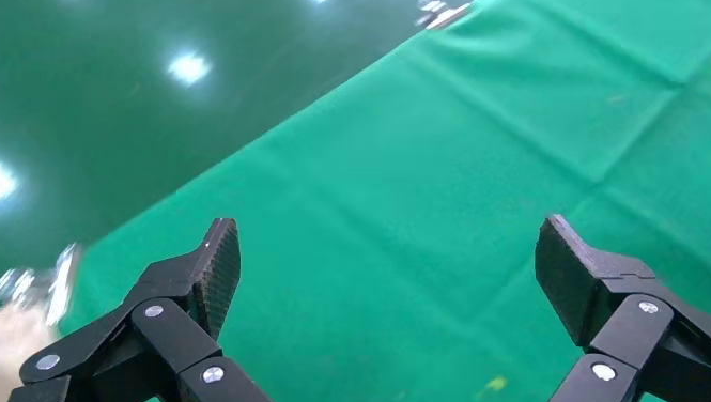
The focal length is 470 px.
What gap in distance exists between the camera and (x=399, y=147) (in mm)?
560

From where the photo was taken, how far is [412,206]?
0.53 metres

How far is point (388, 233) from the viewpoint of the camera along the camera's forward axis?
505 millimetres

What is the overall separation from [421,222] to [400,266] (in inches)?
2.33

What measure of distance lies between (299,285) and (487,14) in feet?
1.63

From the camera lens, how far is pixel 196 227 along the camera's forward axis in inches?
18.92

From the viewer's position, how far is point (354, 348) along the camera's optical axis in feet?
1.46

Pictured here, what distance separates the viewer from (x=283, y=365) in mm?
429

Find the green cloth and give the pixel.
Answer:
[500,126]

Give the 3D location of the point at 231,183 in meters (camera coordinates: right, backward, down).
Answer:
(-0.135, -0.508, -0.019)

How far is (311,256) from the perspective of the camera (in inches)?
18.96

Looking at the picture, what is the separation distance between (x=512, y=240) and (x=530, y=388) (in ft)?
0.52

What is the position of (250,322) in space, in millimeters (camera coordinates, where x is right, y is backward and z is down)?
(-100, -443, 116)

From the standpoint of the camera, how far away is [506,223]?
1.748 feet

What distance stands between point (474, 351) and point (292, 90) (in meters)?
0.37
